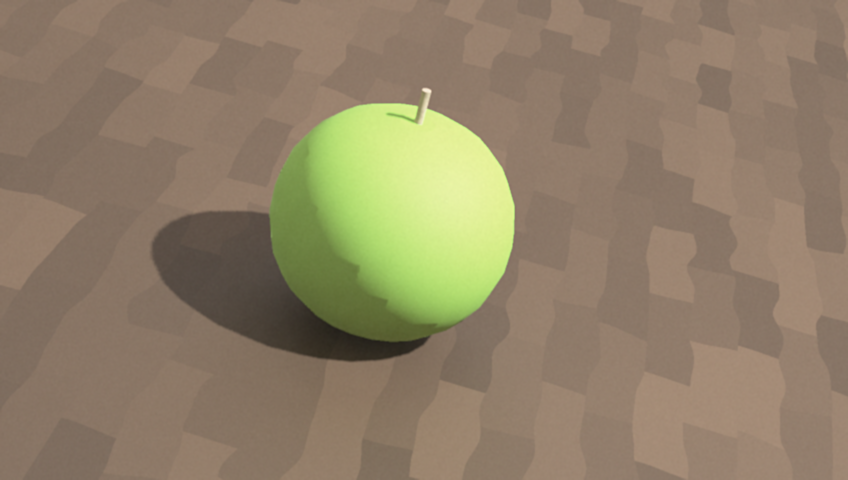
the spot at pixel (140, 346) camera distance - 42.7 cm.
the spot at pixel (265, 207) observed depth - 50.8 cm.
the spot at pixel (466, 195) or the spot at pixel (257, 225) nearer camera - The spot at pixel (466, 195).
